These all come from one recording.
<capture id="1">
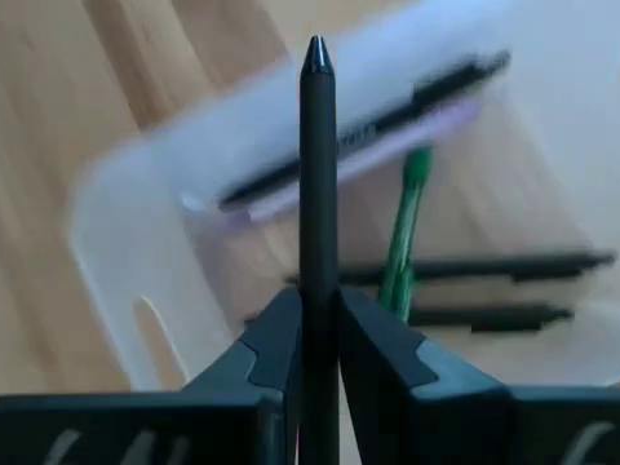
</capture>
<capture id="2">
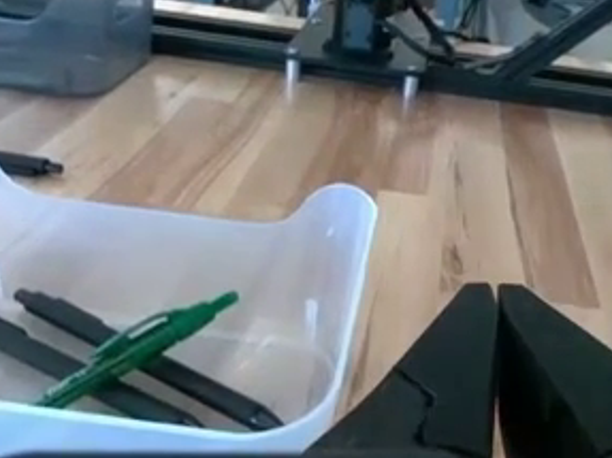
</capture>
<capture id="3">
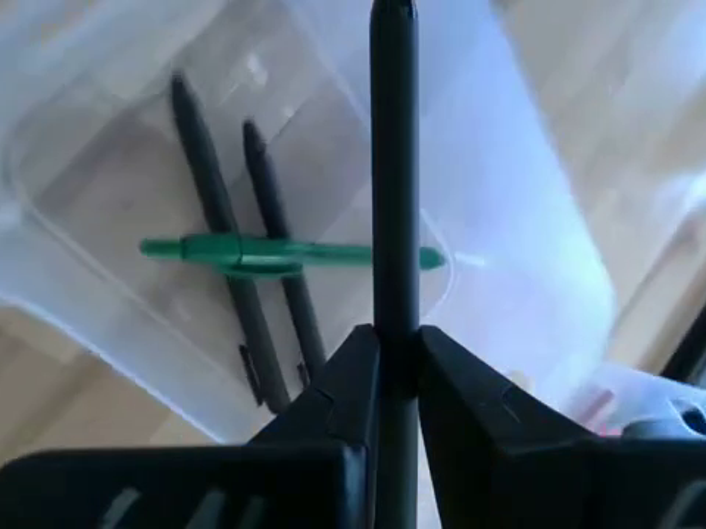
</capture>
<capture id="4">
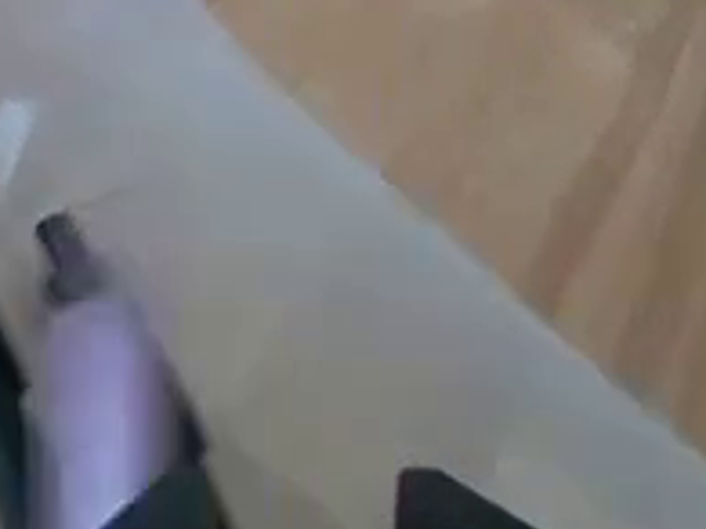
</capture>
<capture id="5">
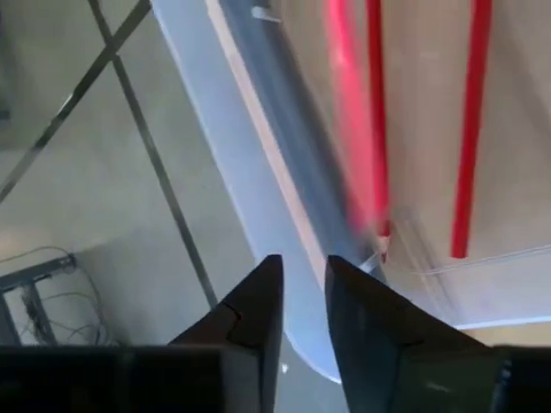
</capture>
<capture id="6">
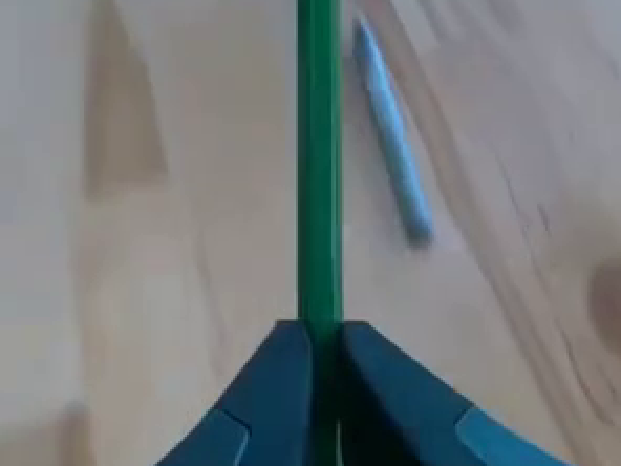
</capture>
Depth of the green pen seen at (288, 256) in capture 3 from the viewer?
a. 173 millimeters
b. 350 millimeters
a

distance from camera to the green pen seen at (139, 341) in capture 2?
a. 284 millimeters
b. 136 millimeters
a

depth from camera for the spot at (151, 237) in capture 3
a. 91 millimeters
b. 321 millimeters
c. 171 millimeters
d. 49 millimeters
c

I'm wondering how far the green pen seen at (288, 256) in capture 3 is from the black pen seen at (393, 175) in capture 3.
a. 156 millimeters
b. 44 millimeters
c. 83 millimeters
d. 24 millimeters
c

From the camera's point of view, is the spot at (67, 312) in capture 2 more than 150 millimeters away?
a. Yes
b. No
a

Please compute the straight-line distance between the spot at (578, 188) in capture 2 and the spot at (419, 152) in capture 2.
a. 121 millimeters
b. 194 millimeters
a

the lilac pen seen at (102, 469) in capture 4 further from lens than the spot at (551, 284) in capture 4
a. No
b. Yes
a

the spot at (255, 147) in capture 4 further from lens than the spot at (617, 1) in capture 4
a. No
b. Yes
a

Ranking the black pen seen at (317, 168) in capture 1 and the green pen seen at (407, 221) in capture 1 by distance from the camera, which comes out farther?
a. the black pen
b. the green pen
b

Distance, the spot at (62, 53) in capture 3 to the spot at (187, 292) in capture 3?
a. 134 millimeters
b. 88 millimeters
b

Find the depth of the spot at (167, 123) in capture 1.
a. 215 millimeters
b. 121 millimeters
a

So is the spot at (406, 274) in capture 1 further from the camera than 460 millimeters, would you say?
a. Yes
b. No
b

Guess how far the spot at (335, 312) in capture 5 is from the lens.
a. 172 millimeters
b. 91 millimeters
b

